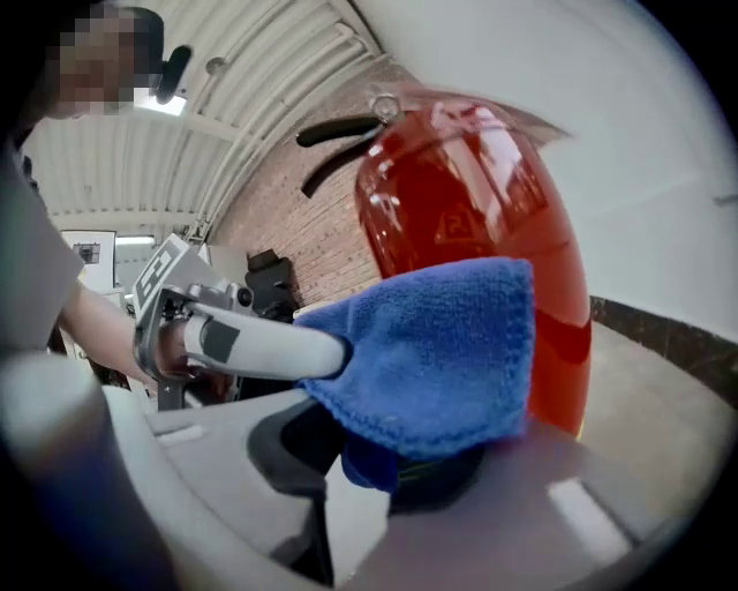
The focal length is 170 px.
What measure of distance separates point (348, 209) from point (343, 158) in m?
1.353

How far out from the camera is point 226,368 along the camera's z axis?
73 mm

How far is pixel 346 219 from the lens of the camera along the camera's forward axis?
1.350 metres

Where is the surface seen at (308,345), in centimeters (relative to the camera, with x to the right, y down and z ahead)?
(-3.4, 2.7, 8.9)

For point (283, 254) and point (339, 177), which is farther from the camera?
point (283, 254)

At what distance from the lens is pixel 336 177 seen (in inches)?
52.22

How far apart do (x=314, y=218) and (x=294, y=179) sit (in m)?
0.568

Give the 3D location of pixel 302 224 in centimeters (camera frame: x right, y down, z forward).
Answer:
(-66.7, -69.7, 155.8)

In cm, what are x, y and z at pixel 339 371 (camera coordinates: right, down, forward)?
(-1.7, 4.0, 8.8)

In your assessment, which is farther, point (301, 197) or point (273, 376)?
point (301, 197)

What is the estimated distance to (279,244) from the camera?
174.2cm

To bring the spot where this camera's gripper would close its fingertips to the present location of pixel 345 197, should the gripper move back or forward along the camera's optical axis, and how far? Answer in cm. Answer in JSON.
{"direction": "forward", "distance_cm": 121.6}

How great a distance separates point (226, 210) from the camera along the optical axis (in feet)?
7.479

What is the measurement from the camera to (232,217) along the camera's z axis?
7.175ft

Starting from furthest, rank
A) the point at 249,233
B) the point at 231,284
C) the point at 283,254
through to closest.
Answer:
1. the point at 249,233
2. the point at 283,254
3. the point at 231,284

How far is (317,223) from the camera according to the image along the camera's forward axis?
4.852 ft

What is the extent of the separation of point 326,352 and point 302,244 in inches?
67.79

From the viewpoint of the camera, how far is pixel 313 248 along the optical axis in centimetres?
154.4

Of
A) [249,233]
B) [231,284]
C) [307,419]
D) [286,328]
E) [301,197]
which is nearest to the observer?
[307,419]

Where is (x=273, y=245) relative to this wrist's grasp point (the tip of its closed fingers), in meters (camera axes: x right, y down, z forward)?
(-1.101, -0.633, 1.684)

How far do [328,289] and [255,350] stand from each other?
149.5 centimetres

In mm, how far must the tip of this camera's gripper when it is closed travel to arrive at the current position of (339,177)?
1635

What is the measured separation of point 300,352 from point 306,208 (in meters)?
1.774

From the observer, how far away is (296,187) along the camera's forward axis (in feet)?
5.016

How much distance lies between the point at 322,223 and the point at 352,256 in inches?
17.47

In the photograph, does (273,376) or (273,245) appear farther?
(273,245)
